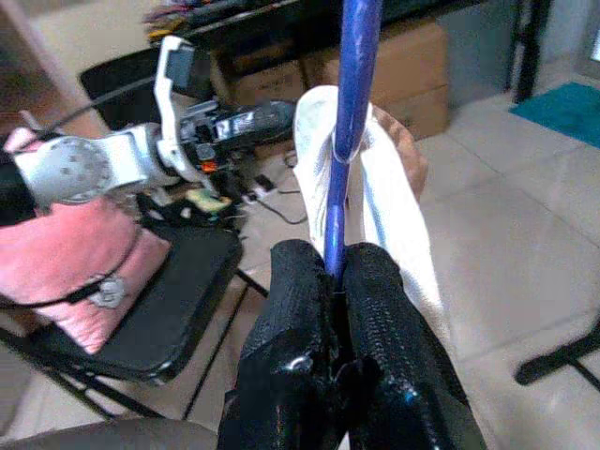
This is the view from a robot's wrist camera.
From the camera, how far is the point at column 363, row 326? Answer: The point at column 363, row 326 sits about 6.6 centimetres away.
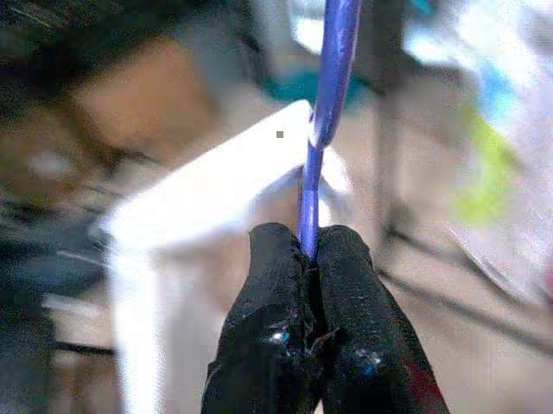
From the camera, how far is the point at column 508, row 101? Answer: The point at column 508, row 101 sits about 51.9 centimetres away.
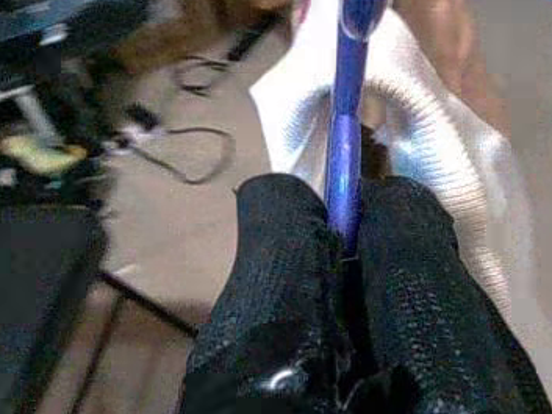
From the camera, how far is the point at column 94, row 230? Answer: The point at column 94, row 230 sits about 90.0 centimetres away.
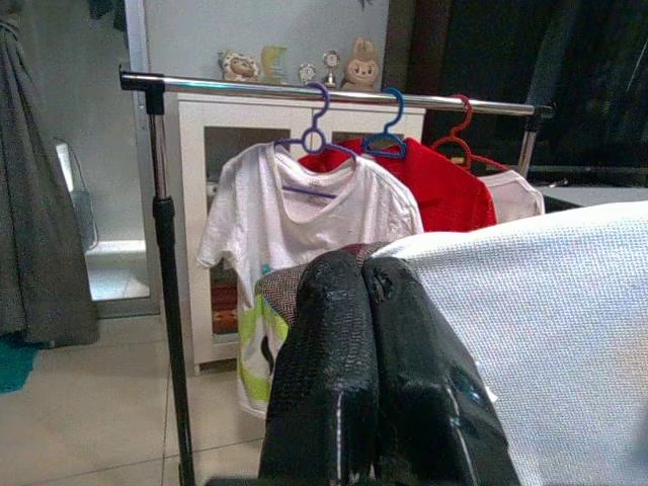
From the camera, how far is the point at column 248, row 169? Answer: The point at column 248, row 169 sits about 69.5 centimetres away.
